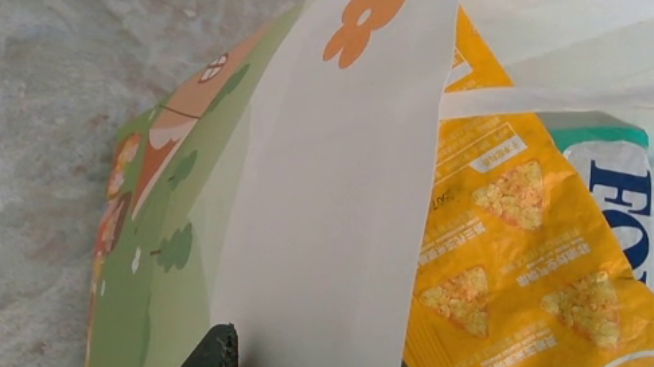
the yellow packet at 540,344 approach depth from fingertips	4 centimeters.
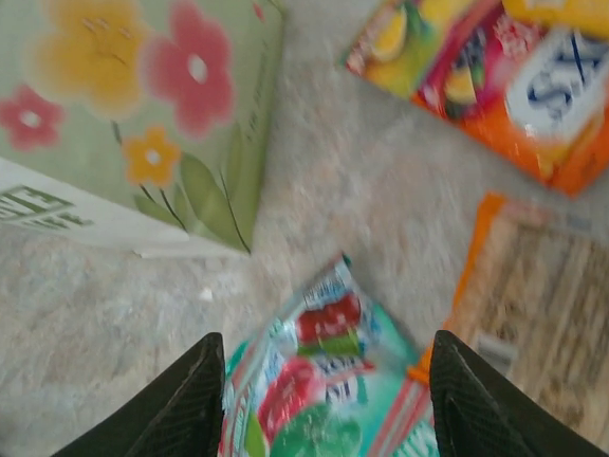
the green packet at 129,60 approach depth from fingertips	12 centimeters.
